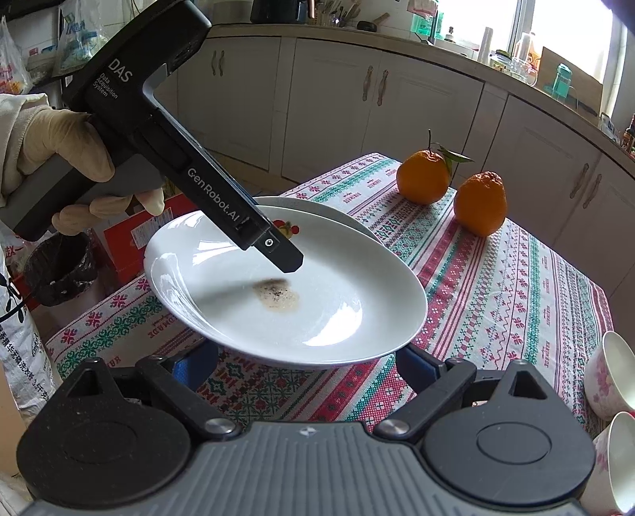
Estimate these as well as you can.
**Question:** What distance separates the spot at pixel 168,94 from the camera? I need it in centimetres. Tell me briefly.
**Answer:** The camera is 137.1 cm from the spot at pixel 168,94.

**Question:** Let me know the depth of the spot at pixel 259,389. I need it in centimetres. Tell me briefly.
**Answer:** Estimated at 18.7 cm.

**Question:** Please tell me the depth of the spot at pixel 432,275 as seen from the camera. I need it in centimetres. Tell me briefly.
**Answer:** It's 29.7 cm away.

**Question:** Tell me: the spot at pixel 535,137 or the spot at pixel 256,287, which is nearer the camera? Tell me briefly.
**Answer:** Looks like the spot at pixel 256,287.

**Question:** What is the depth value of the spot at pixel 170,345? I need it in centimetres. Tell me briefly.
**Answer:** Its depth is about 19.9 cm.

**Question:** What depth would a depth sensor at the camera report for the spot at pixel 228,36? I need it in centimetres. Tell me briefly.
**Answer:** 103.5 cm from the camera.

